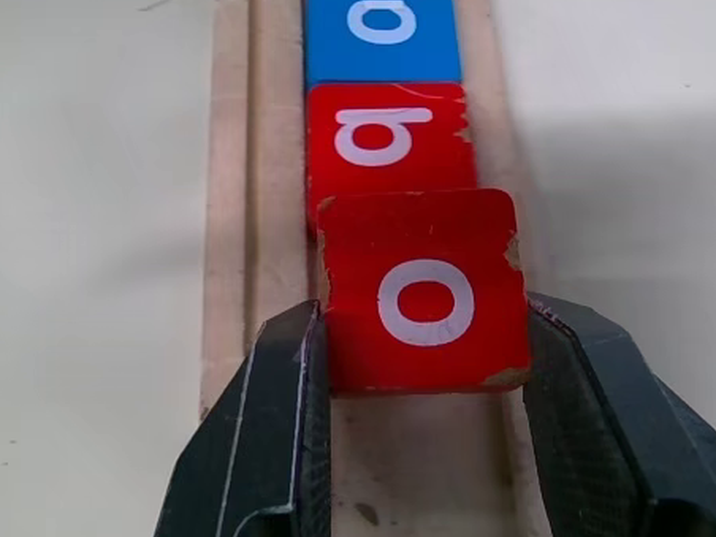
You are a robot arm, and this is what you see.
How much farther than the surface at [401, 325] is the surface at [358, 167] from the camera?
0.025 metres.

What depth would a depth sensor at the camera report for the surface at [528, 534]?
0.097 metres.

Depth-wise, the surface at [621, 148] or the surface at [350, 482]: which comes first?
The surface at [350, 482].

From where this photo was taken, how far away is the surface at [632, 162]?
0.125 metres.

